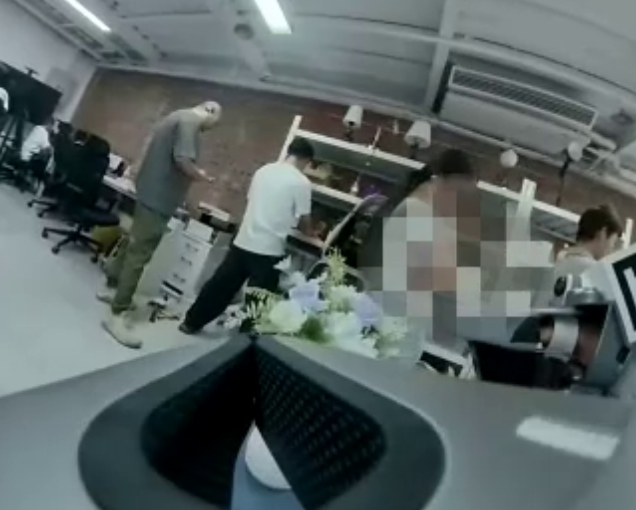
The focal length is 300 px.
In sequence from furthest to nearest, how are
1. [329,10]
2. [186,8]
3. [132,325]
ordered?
[186,8]
[329,10]
[132,325]

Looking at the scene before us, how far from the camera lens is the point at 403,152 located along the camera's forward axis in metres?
2.910

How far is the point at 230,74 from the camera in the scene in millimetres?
3315

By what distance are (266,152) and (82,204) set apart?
2057mm

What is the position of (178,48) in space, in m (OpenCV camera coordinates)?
(-1.917, -2.944, 3.318)

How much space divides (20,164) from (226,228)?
3425 mm

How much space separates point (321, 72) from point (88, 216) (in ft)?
9.776

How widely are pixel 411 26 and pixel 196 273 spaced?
290.9 centimetres

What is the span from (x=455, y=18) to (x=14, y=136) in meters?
5.487

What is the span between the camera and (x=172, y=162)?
1.676 meters

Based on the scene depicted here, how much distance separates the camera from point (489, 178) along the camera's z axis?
2776 mm

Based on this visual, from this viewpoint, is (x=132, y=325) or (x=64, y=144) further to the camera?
(x=64, y=144)

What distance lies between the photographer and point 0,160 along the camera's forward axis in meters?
2.747

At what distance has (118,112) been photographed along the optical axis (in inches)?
140.19

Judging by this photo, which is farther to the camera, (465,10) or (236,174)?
(236,174)

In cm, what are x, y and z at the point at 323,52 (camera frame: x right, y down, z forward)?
(14.3, -209.8, 272.9)

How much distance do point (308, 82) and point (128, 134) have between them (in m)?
2.684

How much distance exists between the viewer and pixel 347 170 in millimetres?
2707

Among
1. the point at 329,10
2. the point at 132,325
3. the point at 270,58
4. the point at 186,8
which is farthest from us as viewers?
the point at 270,58

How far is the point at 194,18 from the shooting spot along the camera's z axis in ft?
8.089

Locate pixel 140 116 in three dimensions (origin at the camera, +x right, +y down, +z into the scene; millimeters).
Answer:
(-2530, -1968, 3509)

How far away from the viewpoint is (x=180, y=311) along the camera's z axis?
2.347m
